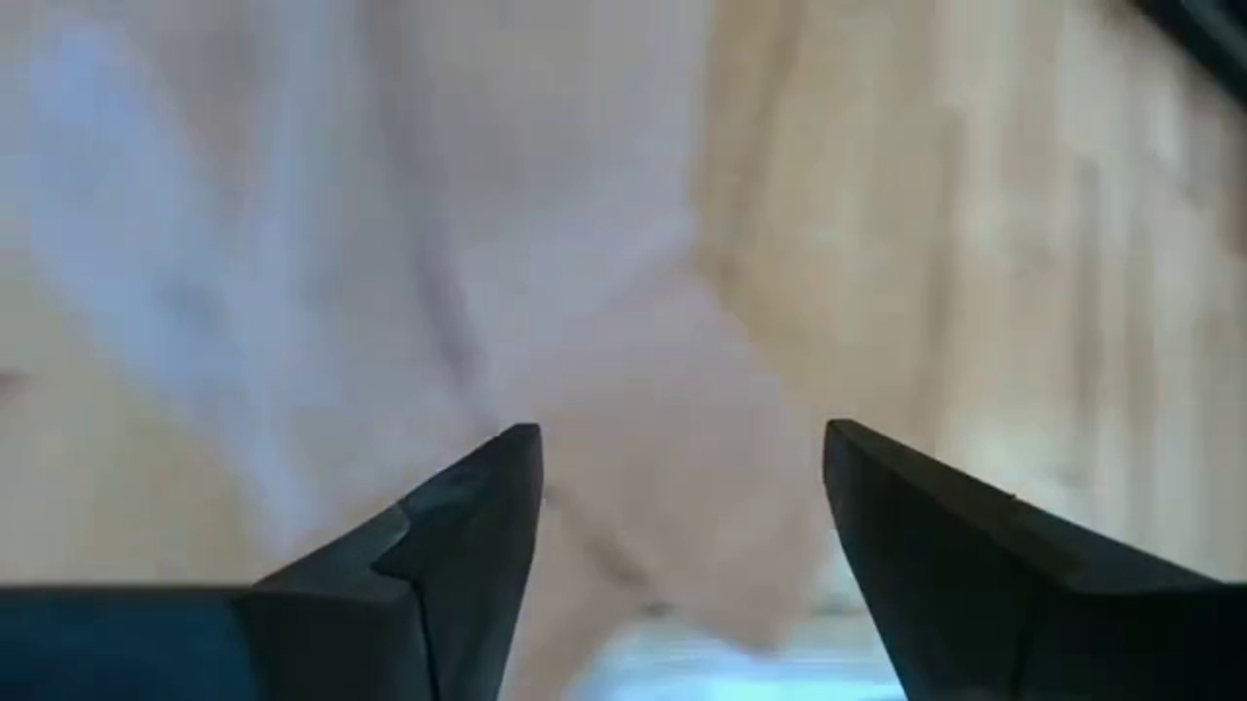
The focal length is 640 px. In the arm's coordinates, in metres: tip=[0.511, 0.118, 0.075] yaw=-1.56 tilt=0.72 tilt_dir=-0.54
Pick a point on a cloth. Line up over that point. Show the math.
Cloth: pixel (353, 207)
Going straight down, the gripper lands at: (545, 475)
Error right in the image ≈ -0.057 m
Error up in the image ≈ 0.068 m
Image right, in the arm's axes = (cos(yaw), sin(yaw)) = (cos(-1.56), sin(-1.56)) = (0.011, -1.000)
Image up, in the arm's axes = (-sin(yaw), cos(yaw)) = (1.000, 0.011)
Move = error right × image right + error up × image up = -0.057 × (0.011, -1.000) + 0.068 × (1.000, 0.011) = (0.067, 0.058) m
New position = tip + move = (0.511, 0.118) + (0.067, 0.058) = (0.578, 0.176) m
Distance to move = √(0.067² + 0.058²) = 0.089 m
Lined up to begin with (within 0.02 m)? 0.089 ≥ 0.02, so no
